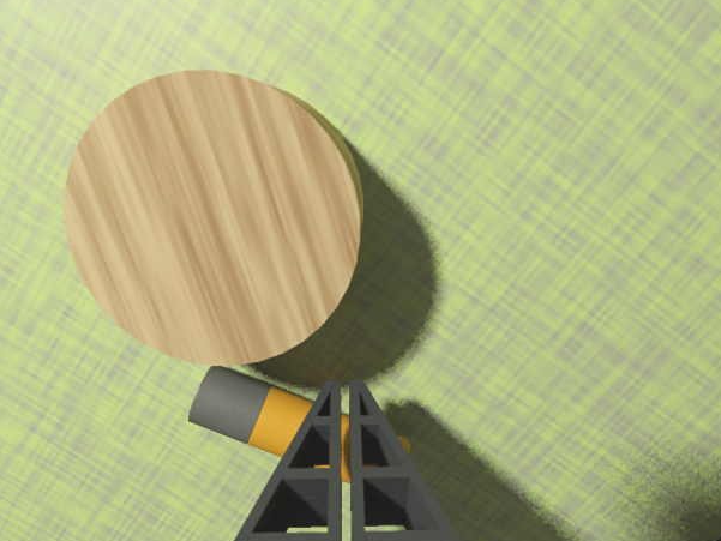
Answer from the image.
- distance camera point (492, 305)
(Unit: metres) Tell me briefly.
- That's 0.130 m.
- dist the battery seen at (257, 414) to the cylinder seen at (214, 216)? (Unit: metres) Tell me briefly.
- roughly 0.048 m
- What distance is the battery seen at (257, 414) from the camera at? (Unit: metres) Tell me briefly.
- It's roughly 0.124 m from the lens.
